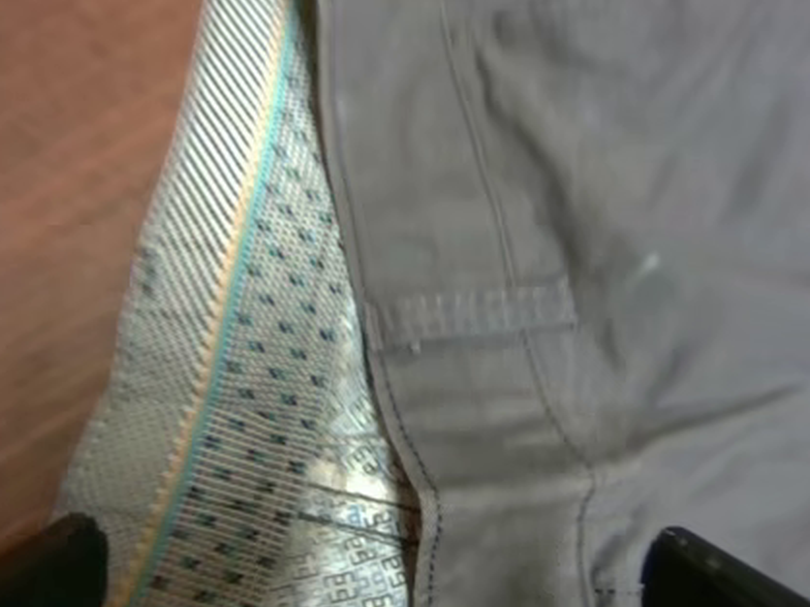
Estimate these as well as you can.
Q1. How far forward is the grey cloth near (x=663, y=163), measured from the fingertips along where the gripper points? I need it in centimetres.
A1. Approx. 10.8 cm

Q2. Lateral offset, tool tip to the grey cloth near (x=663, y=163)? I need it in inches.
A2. Right 3.2 in

